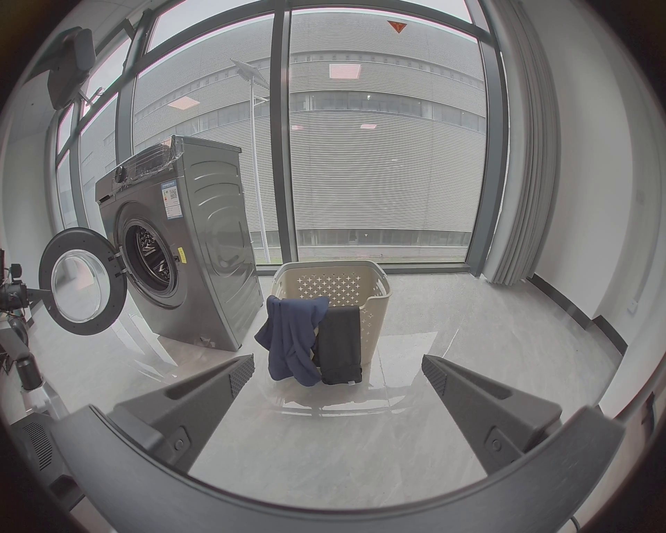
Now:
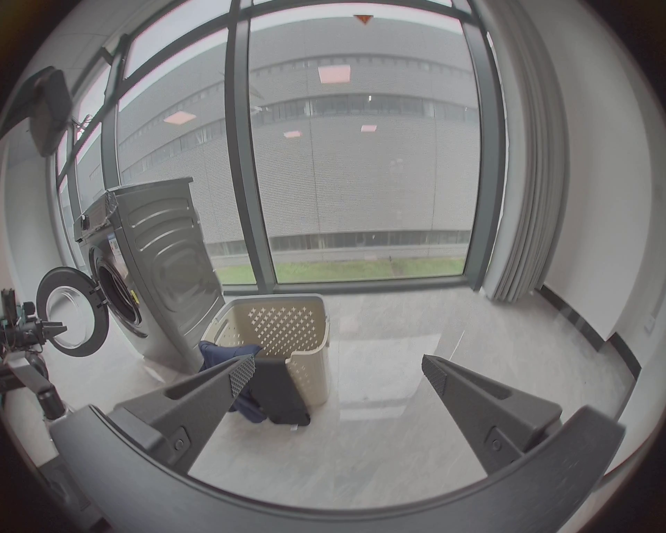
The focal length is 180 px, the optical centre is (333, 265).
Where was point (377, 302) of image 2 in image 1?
[395, 281]
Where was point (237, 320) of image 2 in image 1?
[287, 285]
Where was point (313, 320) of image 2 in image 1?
[359, 285]
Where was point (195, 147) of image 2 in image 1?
[227, 124]
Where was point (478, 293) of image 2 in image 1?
[479, 278]
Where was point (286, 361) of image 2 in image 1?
[360, 308]
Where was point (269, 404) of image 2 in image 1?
[332, 357]
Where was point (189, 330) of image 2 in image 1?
[230, 298]
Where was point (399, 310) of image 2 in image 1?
[415, 289]
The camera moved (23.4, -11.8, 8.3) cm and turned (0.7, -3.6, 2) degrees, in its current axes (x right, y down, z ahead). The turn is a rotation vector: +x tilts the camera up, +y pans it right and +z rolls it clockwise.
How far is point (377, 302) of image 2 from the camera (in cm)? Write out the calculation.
Match in image 1: (395, 281)
Lens distortion: small
Without the rotation = (395, 281) rotated by (-0.7, 3.6, -2) degrees = (409, 281)
Shift in x = 409 - 377 = 32 px
Pixels from centre = 409 - 333 = 76 px
Depth = (focal length * move right - pixels from centre * move ahead) / shift = (180 * 23.4 - 76 * 8.3) / 32 = (4212 - 630.8) / 32 = 3581.2 / 32 = 111.9 cm
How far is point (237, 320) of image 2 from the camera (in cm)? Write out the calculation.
Match in image 1: (287, 285)
Lens distortion: too large to triangulate
Estimated depth: about 63.1 cm
